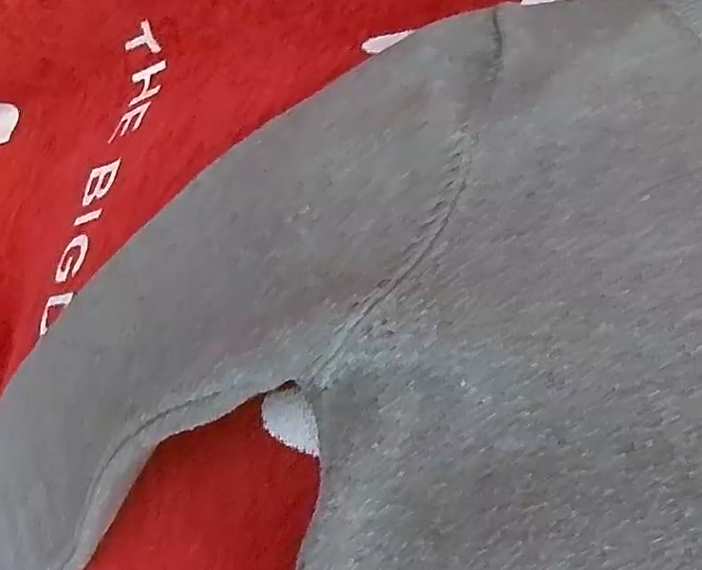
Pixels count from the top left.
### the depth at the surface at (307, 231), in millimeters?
Somewhere near 218 mm.

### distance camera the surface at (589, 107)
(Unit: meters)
I'd say 0.198 m.

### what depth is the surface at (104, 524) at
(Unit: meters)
0.227 m or so.

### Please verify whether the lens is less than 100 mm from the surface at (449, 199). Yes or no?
No.

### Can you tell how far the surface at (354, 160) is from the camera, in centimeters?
About 22.4 cm from the camera.

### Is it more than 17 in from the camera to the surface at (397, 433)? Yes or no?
No.

